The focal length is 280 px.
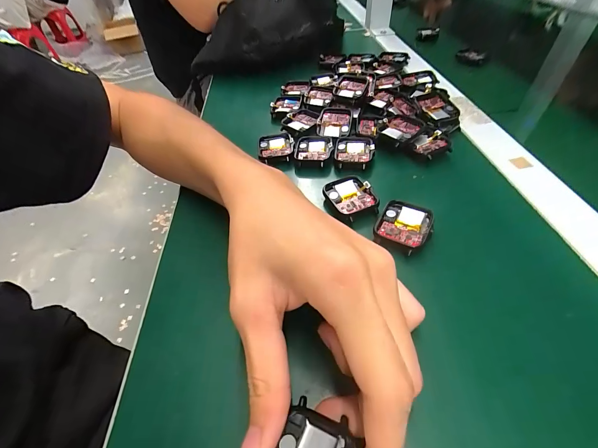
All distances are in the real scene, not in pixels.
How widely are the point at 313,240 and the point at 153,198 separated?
152.2 cm

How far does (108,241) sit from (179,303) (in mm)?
1286

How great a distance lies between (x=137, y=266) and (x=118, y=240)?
0.218m

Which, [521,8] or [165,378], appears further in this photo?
[521,8]

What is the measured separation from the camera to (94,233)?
51.47 inches

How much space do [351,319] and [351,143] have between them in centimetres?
22.1

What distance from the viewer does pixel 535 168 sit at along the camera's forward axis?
0.844ft

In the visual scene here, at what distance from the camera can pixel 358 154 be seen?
279 millimetres

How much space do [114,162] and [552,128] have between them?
1893mm

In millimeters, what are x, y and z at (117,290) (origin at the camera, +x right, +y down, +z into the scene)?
(-695, 253, 1087)

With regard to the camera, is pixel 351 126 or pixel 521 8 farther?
pixel 521 8

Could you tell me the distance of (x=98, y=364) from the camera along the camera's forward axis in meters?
0.326

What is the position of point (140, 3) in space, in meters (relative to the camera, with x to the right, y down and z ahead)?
(-0.458, -0.640, 0.823)

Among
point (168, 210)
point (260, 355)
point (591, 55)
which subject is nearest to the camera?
point (260, 355)

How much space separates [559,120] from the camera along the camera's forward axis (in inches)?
30.93

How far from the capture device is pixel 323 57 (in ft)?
1.464

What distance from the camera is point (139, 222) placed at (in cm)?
134.1

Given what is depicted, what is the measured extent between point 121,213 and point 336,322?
1552mm

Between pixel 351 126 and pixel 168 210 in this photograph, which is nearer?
pixel 351 126

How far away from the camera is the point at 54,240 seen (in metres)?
1.278

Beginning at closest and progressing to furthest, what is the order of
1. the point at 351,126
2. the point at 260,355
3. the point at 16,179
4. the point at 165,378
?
the point at 260,355
the point at 165,378
the point at 16,179
the point at 351,126

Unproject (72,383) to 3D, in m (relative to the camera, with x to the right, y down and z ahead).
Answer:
(-0.239, 0.169, 0.301)

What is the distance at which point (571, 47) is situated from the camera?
0.609m
